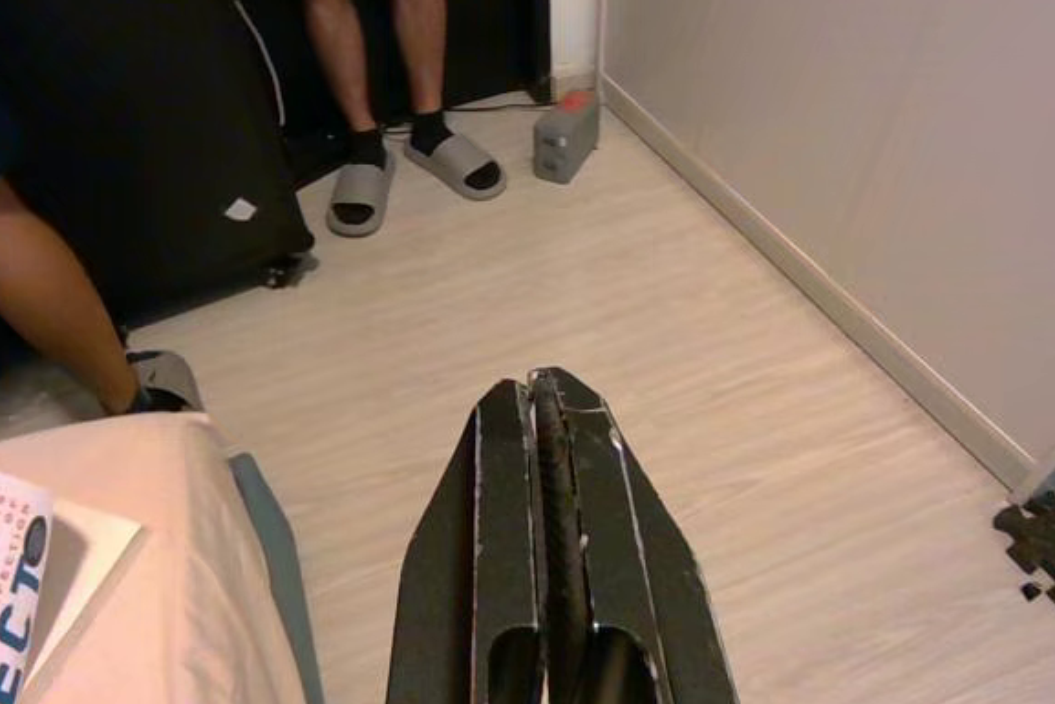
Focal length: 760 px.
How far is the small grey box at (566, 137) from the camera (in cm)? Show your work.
True size ≈ 16.6 cm
Edge pixels: (566, 97), (566, 183)
Apparent size = 183 - 97 = 86 px
Depth = focal length * true size / apparent size = 760 * 16.6 / 86 = 146.7 cm
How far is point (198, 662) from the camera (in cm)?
52.0
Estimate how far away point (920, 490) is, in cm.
98.7
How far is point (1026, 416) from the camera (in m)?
0.909
